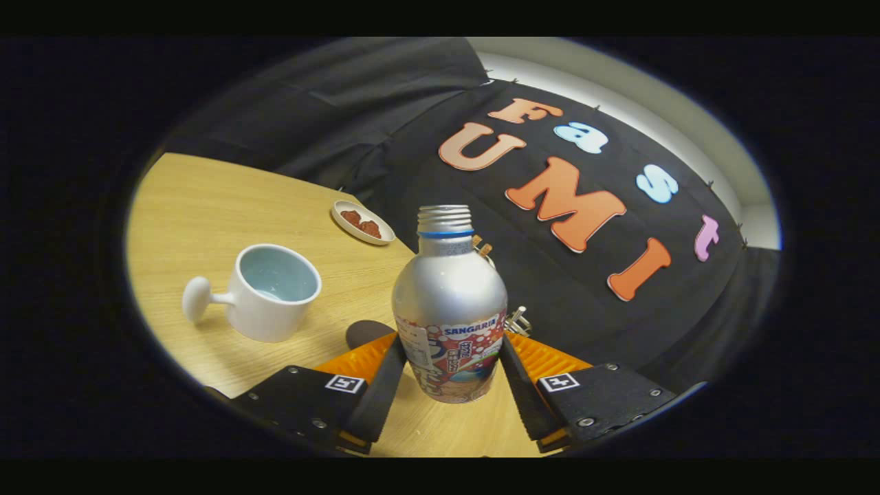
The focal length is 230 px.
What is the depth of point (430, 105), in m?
0.834
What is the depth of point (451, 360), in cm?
11.0
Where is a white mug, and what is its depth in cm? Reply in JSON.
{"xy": [258, 303], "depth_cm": 11.9}
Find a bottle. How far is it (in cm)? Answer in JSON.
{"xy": [450, 291], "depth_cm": 10.2}
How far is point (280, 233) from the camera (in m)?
0.310
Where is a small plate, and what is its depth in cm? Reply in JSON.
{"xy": [344, 205], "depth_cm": 60.2}
